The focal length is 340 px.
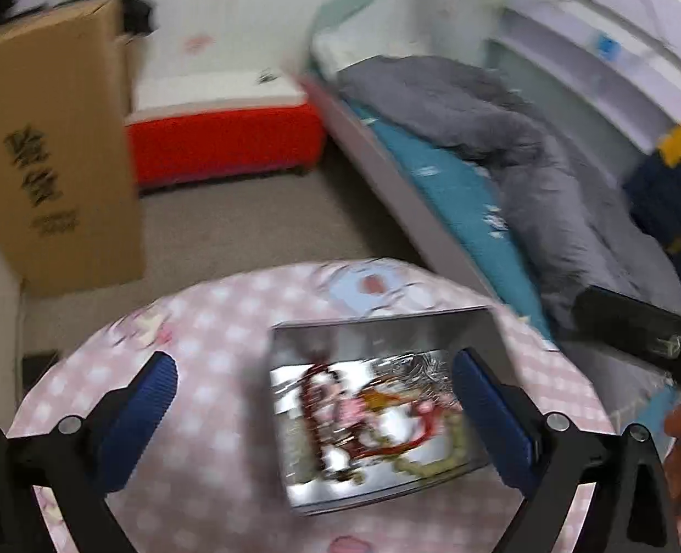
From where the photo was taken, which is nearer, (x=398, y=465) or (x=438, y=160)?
(x=398, y=465)

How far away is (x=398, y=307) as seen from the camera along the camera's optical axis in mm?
269

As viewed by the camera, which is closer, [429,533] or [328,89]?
[429,533]

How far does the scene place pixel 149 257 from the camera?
1.039 meters

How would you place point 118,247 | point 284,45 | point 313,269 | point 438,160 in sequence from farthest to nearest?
point 284,45 > point 438,160 > point 118,247 > point 313,269

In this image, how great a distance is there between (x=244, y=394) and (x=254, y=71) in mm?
1439

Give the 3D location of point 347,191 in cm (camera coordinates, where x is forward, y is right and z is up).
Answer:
(148.8, 3.3, 37.8)

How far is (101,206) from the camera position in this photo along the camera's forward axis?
2.354 ft

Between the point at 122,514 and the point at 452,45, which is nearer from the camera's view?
the point at 122,514

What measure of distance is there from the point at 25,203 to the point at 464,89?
1.604m

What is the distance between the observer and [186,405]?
0.616 ft

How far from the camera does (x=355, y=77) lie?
3.725 ft

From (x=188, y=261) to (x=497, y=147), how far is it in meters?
1.113

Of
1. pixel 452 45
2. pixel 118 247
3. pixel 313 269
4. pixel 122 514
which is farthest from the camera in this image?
pixel 452 45

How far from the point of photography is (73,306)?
84.7cm

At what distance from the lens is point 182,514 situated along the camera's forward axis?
0.480ft

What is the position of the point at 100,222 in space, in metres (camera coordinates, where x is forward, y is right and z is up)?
(0.753, -0.654, 0.140)

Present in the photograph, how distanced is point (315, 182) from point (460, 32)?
124.1 centimetres

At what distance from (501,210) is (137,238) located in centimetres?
110.4

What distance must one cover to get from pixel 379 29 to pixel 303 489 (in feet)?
5.707

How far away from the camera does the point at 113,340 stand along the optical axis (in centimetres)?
19.4

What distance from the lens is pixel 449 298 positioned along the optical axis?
0.944ft

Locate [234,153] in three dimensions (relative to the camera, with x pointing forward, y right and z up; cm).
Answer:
(119.0, -40.2, 46.8)
